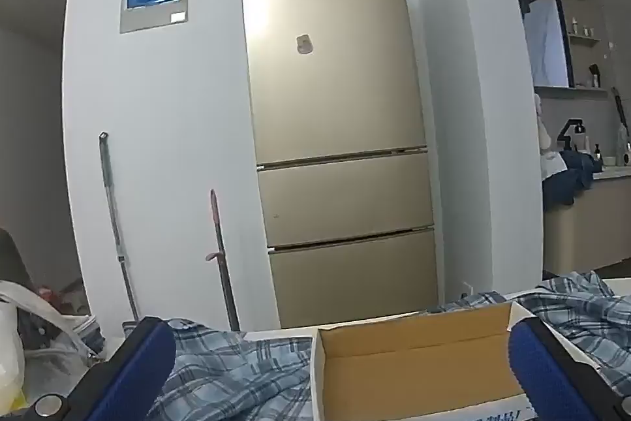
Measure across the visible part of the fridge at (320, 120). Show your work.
Physical span ≈ 51.7 cm
Endpoints: (253, 128), (421, 110)
Apparent span = √((421 − 253)² + (128 − 110)²) = 169 px
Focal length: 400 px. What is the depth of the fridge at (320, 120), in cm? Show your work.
Depth = focal length × physical span ÷ apparent span = 400 × 51.7 ÷ 169 = 122.4 cm
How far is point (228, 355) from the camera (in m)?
0.459
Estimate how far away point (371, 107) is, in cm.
119.2
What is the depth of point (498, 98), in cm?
133.9
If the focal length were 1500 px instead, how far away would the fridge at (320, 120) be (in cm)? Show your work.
Depth = focal length × physical span ÷ apparent span = 1500 × 51.7 ÷ 169 = 458.9 cm
